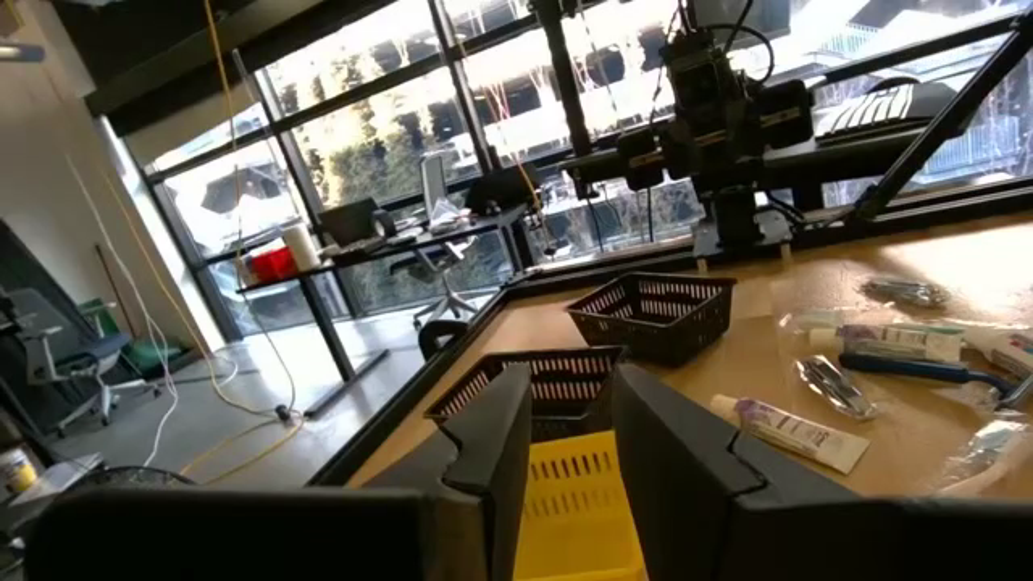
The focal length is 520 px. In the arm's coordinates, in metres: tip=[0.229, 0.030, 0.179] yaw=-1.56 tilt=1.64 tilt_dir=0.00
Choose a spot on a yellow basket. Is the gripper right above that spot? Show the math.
Yellow basket: pixel (573, 501)
Going straight down, the gripper lands: below the picture
Offset right in the picture ≈ -0.024 m
Offset up in the picture ≈ 0.197 m
Picture right, in the arm's axes = (cos(yaw), sin(yaw)) = (cos(-1.56), sin(-1.56)) = (0.011, -1.000)
Picture up, in the arm's axes = (-sin(yaw), cos(yaw)) = (1.000, 0.011)
Move = offset right × picture right + offset up × picture up = -0.024 × (0.011, -1.000) + 0.197 × (1.000, 0.011) = (0.197, 0.026) m
New position = tip + move = (0.229, 0.030) + (0.197, 0.026) = (0.426, 0.056) m
Distance to move = √(0.197² + 0.026²) = 0.199 m
Lined up (within 0.02 m)? 0.199 ≥ 0.02, so no
